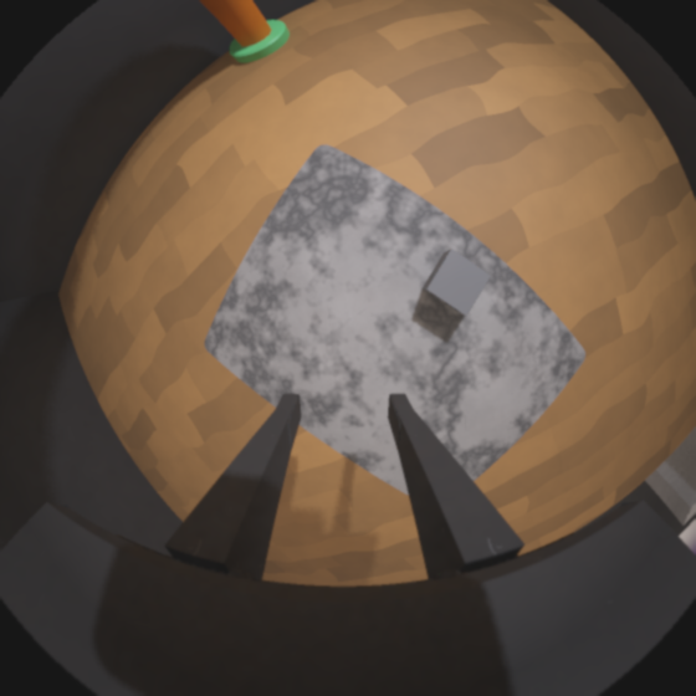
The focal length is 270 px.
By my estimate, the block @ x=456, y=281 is 202mm from the camera.
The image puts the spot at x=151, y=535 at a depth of 365mm.
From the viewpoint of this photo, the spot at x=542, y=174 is 189mm away.
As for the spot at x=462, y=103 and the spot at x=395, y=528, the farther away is the spot at x=395, y=528.
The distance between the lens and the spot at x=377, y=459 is 303mm.
